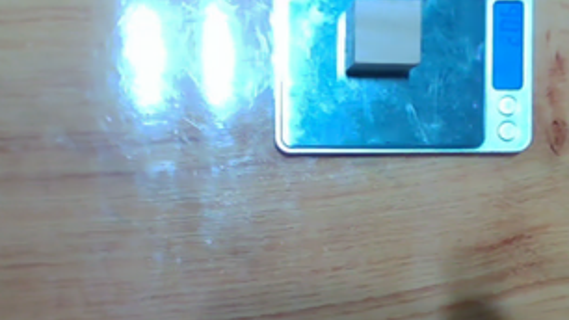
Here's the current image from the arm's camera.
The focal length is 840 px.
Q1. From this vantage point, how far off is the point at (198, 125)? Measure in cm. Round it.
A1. Depth: 43 cm.

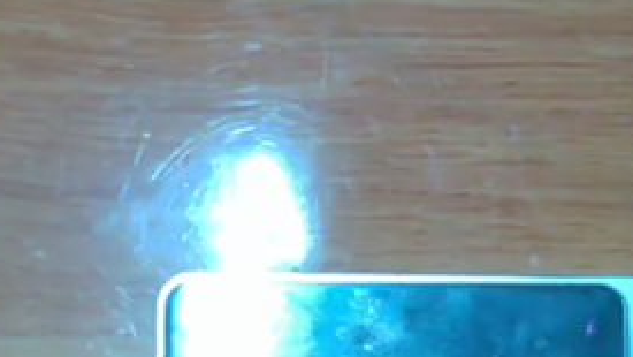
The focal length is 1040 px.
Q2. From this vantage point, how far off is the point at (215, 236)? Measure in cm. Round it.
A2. Depth: 25 cm.

